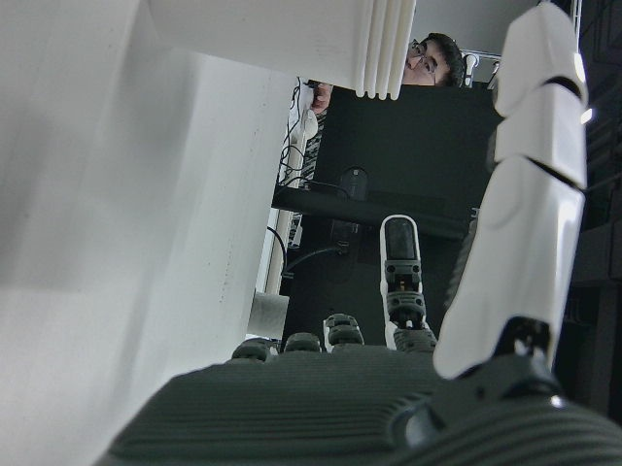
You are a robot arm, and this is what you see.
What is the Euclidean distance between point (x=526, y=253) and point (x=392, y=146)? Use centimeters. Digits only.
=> 69.4
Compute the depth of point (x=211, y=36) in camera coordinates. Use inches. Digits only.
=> 8.6
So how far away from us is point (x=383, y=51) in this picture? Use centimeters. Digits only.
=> 19.9
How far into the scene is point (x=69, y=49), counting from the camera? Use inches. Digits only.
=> 6.6
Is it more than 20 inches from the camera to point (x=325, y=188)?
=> yes
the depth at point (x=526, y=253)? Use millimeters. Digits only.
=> 76
